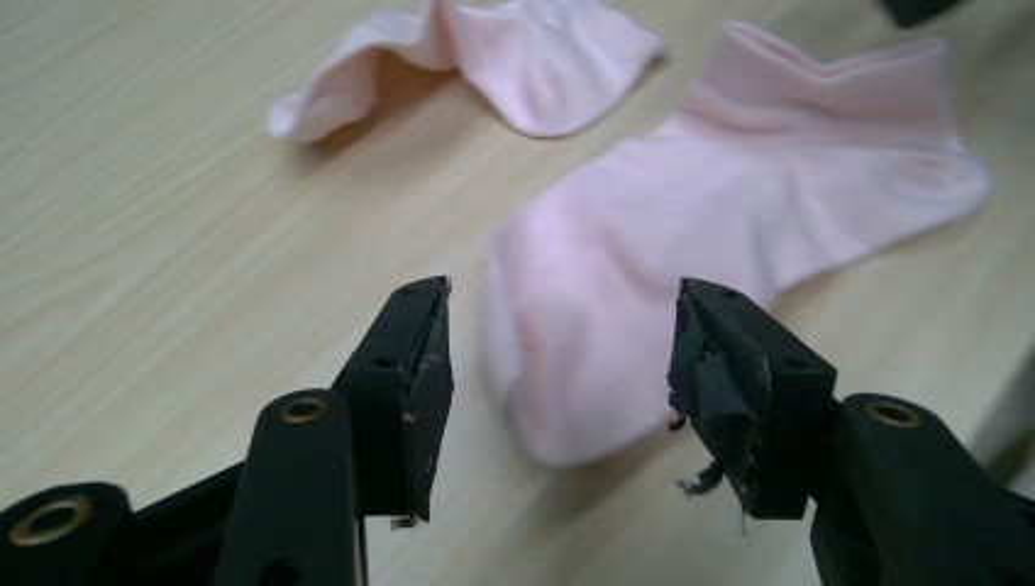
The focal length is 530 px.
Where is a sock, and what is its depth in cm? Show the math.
Pixel: (733, 220)
Endpoints: (488, 368), (943, 52)
Span in the image = sqrt((943 - 488)^2 + (368 - 52)^2) = 554 px
Real span: about 17.7 cm
Distance from the camera = focal length * real span / span in the image = 530 * 17.7 / 554 = 16.9 cm
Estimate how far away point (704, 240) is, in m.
0.165
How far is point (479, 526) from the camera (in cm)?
13.5
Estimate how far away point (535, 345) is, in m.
0.154
